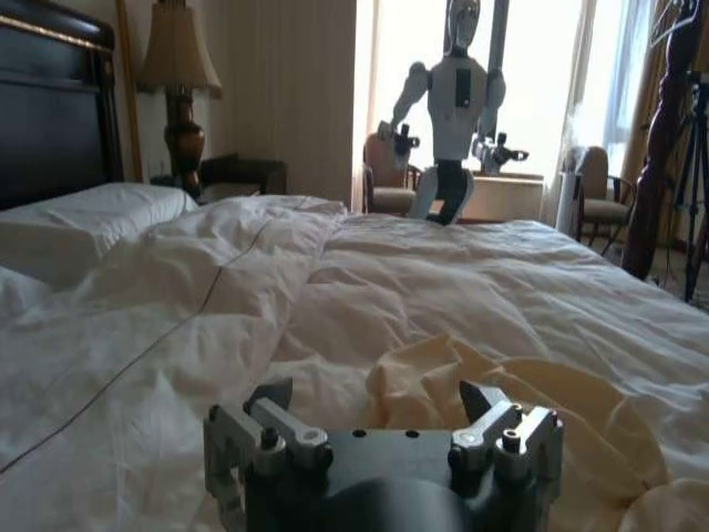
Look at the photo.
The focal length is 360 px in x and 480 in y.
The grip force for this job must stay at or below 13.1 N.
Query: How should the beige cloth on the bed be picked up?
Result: Pinch a raised fold and lift gently
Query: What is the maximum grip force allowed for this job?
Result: The maximum grip force allowed is 13.1 N.
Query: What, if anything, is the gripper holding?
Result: The gripper isn't holding anything.
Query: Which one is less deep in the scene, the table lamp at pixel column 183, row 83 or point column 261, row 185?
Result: table lamp at pixel column 183, row 83
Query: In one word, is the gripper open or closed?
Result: Open
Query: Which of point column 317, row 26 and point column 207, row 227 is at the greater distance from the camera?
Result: point column 317, row 26
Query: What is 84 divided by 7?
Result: It's 12
